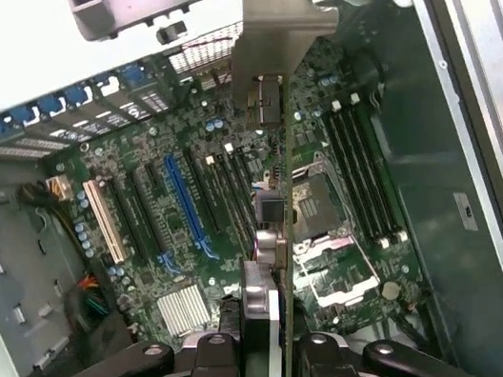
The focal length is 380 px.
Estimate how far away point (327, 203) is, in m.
0.387
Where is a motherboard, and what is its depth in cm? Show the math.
Location: (158, 191)
Edges: (110, 280), (381, 153)
Apparent span = sqrt((381 - 110)^2 + (280 - 153)^2) = 299 px
True span: about 30.6 cm
Depth = focal length * true span / apparent span = 380 * 30.6 / 299 = 38.9 cm
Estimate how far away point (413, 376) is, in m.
0.090
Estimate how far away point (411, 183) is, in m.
0.352
